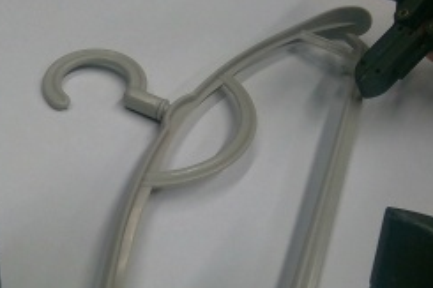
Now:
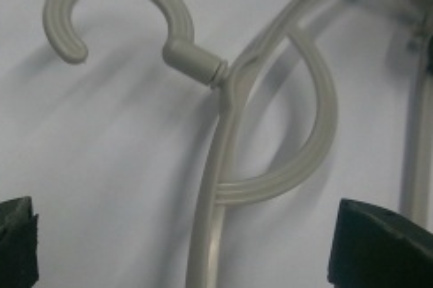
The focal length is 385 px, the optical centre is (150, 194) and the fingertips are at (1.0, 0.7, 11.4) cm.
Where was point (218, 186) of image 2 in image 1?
[144, 174]
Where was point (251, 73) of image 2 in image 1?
[187, 107]
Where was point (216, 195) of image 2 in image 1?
[142, 179]
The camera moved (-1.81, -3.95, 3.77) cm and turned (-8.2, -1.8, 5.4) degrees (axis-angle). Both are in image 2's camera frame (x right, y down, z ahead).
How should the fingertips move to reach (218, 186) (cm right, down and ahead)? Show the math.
In image 1: (144, 174)
Lens distortion: small
Corrected for the turn = (144, 174) rotated by (8.2, 1.8, -5.4) degrees = (152, 118)
Disparity in y = 118 − 186 = -68 px
Pixels from centre = 118 − 194 = -76 px
Depth = (focal length × move down − pixels from centre × move ahead) ÷ disparity = (385 × (-3.95) − (-76) × 3.77) ÷ (-68) = (-1520.75 − (-286.52)) ÷ (-68) = -1234.23 ÷ (-68) = 18.2 cm
Right of the camera = (x − centre x) × depth ÷ focal length = (218 − 150) × 18.2 ÷ 385 = 3.2 cm
Down from the camera = (y − centre y) × depth ÷ focal length = (186 − 194) × 18.2 ÷ 385 = -0.4 cm
From the fingertips = (right, down, depth) − fingertips = (3.2, -0.4, 18.2) − (1.0, 0.7, 11.4) = (2.2, -1.1, 6.8) cm
Between the fingers? no
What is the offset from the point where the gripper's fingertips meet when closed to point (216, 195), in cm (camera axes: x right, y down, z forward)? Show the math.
In image 1: (142, 179)
Lens distortion: small
Corrected for the turn = (142, 179) rotated by (8.2, 1.8, -5.4) degrees = (150, 123)
Disparity in y = 123 − 195 = -72 px
Pixels from centre = 123 − 194 = -71 px
Depth = (focal length × move down − pixels from centre × move ahead) ÷ disparity = (385 × (-3.95) − (-71) × 3.77) ÷ (-72) = (-1520.75 − (-267.67)) ÷ (-72) = -1253.08 ÷ (-72) = 17.4 cm
Right of the camera = (x − centre x) × depth ÷ focal length = (216 − 150) × 17.4 ÷ 385 = 3.0 cm
Down from the camera = (y − centre y) × depth ÷ focal length = (195 − 194) × 17.4 ÷ 385 = 0.0 cm
From the fingertips = (right, down, depth) − fingertips = (3.0, 0.0, 17.4) − (1.0, 0.7, 11.4) = (2.0, -0.7, 6.0) cm
Between the fingers? no
